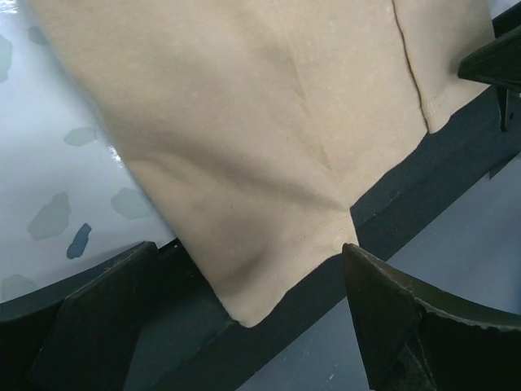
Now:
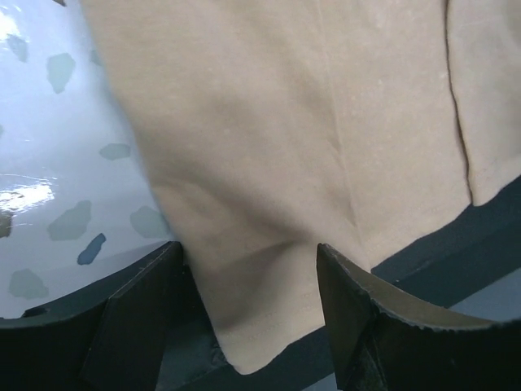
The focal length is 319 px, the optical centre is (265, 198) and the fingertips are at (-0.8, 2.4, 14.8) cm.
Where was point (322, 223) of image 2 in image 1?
[300, 171]
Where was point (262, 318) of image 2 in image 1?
[258, 272]
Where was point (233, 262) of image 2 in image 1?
[221, 224]
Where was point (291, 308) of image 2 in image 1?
[283, 257]
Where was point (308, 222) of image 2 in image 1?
[287, 173]
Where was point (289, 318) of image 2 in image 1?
[283, 267]
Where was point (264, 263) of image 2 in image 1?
[252, 219]
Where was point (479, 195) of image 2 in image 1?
[433, 122]
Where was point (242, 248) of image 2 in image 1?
[228, 208]
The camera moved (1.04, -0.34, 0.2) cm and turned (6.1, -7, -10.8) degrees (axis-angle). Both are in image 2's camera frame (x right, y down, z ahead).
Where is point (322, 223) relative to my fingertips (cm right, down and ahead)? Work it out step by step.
Match in image 1: (300, 171)
Lens distortion: small
Corrected for the turn = (300, 171) rotated by (-6.1, 7, 10.8) degrees = (341, 216)
Shift in x = 341 - 322 = 19 px
Pixels from centre = 341 - 265 = 76 px
Depth = (focal length * move right - pixels from centre * move ahead) / shift = (319 * 1.04 - 76 * 0.2) / 19 = (331.76 - 15.2) / 19 = 316.56 / 19 = 16.7 cm
Right of the camera = (x - centre x) * depth / focal length = (322 - 265) * 16.7 / 319 = 3.0 cm
Down from the camera = (y - centre y) * depth / focal length = (223 - 198) * 16.7 / 319 = 1.3 cm
Offset = (right, down, depth) - fingertips = (3.0, 1.3, 16.7) - (-0.8, 2.4, 14.8) = (3.8, -1.1, 1.9) cm
If I closed now, would that point be between the fingertips? no
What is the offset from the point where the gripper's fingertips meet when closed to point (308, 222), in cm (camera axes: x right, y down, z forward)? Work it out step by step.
Match in image 1: (287, 173)
Lens distortion: small
Corrected for the turn = (287, 173) rotated by (-6.1, 7, 10.8) degrees = (328, 215)
Shift in x = 328 - 308 = 20 px
Pixels from centre = 328 - 265 = 63 px
Depth = (focal length * move right - pixels from centre * move ahead) / shift = (319 * 1.04 - 63 * 0.2) / 20 = (331.76 - 12.6) / 20 = 319.16 / 20 = 16.0 cm
Right of the camera = (x - centre x) * depth / focal length = (308 - 265) * 16.0 / 319 = 2.2 cm
Down from the camera = (y - centre y) * depth / focal length = (222 - 198) * 16.0 / 319 = 1.2 cm
Offset = (right, down, depth) - fingertips = (2.2, 1.2, 16.0) - (-0.8, 2.4, 14.8) = (3.0, -1.2, 1.2) cm
If I closed now, would that point be between the fingertips? no
